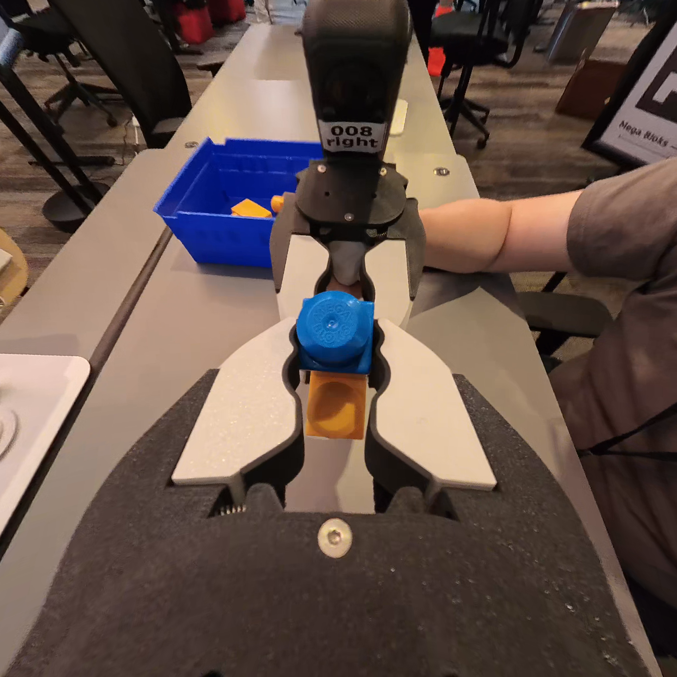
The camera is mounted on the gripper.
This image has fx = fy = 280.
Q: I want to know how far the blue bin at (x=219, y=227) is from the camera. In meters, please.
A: 0.393 meters
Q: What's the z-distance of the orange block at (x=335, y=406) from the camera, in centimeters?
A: 13.5 centimeters
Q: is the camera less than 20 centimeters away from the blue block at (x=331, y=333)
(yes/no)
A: Yes
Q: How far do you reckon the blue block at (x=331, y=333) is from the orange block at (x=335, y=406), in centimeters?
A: 5.0 centimeters
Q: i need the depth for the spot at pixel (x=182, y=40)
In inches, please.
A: 131.7 inches
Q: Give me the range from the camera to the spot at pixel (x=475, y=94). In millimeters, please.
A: 2556 millimeters
